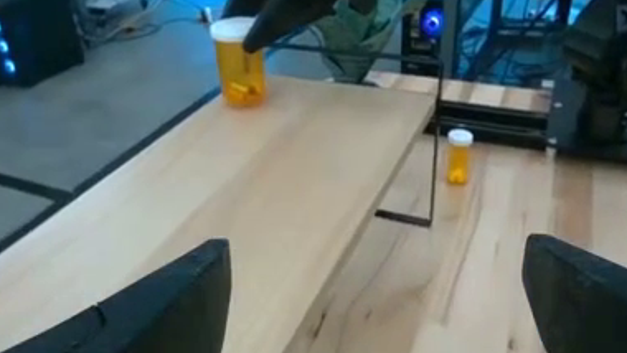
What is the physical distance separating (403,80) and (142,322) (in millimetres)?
875

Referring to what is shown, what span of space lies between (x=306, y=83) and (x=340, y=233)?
0.238 metres

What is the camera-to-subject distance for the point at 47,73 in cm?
337.6

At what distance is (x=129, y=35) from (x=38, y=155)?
5.633 ft

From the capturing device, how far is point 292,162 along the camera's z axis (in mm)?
402

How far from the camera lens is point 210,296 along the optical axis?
9.3cm

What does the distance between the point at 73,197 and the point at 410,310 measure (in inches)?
80.84

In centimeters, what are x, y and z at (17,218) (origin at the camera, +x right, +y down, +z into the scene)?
(-115.5, 16.4, 210.6)

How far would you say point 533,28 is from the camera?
3171 millimetres

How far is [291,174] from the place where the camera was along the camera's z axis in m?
0.388

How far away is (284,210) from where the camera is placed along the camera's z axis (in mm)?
351

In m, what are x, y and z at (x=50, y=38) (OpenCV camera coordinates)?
(-1.628, -0.854, 3.321)

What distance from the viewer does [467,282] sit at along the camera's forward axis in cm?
49.0

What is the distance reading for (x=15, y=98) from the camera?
3.124 meters

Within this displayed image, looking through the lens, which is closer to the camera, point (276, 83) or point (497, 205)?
point (276, 83)

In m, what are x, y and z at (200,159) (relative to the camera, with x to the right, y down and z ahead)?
(-0.086, -0.013, 0.412)

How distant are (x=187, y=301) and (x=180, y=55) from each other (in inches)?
144.41

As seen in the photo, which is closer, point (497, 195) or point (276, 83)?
point (276, 83)

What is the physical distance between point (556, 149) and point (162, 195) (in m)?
0.492

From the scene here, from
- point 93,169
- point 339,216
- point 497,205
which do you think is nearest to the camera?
point 339,216

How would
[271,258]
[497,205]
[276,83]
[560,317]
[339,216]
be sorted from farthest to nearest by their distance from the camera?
[497,205] → [276,83] → [339,216] → [271,258] → [560,317]

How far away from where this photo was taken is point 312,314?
0.928ft

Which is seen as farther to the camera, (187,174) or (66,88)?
(66,88)
